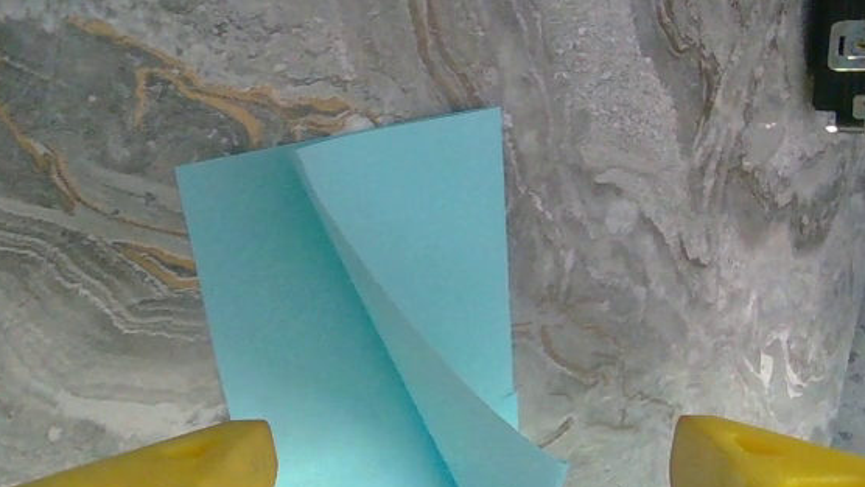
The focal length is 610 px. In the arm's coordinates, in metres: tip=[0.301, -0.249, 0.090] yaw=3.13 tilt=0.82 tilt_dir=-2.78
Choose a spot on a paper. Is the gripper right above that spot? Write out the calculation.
Paper: at (352, 249)
Going straight down, the gripper lands at: (248, 331)
Error right in the image ≈ 0.027 m
Error up in the image ≈ 0.017 m
Image right, in the arm's axes = (cos(yaw), sin(yaw)) = (cos(3.13), sin(3.13)) = (-1.000, 0.012)
Image up, in the arm's axes = (-sin(yaw), cos(yaw)) = (-0.012, -1.000)
Move = error right * image right + error up * image up = 0.027 * (-1.000, 0.012) + 0.017 * (-0.012, -1.000) = (-0.027, -0.017) m
New position = tip + move = (0.301, -0.249) + (-0.027, -0.017) = (0.274, -0.266) m
Distance to move = sqrt((-0.027)^2 + (-0.017)^2) = 0.032 m
Lined up (within 0.02 m)? 0.032 >= 0.02, so no
